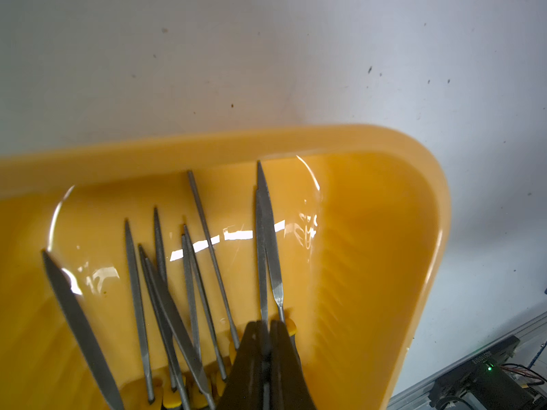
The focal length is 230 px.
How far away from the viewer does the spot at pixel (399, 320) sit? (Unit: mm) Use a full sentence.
The z-distance from the camera to the spot at pixel (399, 320) is 111 millimeters.
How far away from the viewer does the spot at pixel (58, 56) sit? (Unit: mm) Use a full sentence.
The z-distance from the camera to the spot at pixel (58, 56) is 78 millimeters.
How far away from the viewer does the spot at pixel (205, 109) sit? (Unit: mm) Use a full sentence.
The z-distance from the camera to the spot at pixel (205, 109) is 101 millimeters.
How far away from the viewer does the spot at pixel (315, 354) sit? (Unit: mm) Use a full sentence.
The z-distance from the camera to the spot at pixel (315, 354) is 192 millimeters.
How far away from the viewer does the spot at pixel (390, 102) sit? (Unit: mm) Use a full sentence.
The z-distance from the camera to the spot at pixel (390, 102) is 135 millimeters.
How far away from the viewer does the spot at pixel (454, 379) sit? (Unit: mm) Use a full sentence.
The z-distance from the camera to the spot at pixel (454, 379) is 382 millimeters.
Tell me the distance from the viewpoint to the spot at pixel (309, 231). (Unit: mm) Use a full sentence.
The image puts the spot at pixel (309, 231) at a depth of 147 millimeters.
